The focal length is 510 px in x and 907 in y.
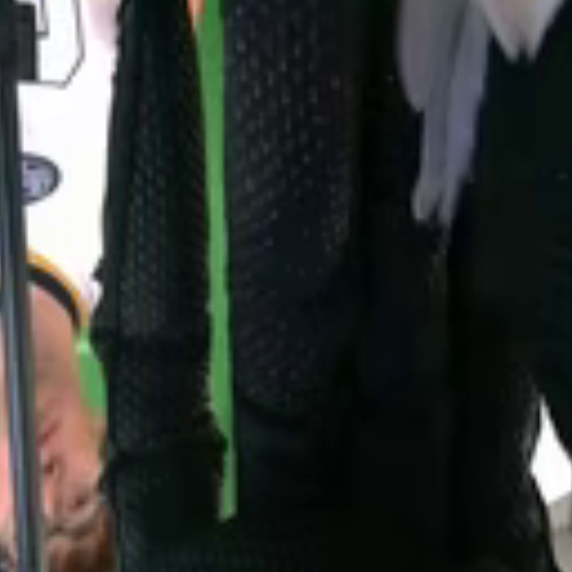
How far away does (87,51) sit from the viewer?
0.65 m

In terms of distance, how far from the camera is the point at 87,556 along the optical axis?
0.79 m

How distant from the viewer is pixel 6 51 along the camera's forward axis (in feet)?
1.08

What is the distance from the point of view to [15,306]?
361mm

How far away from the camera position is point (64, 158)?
676 millimetres

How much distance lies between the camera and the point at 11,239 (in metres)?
0.35

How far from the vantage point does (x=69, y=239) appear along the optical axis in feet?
2.34

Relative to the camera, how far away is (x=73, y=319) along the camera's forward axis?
76.4 centimetres
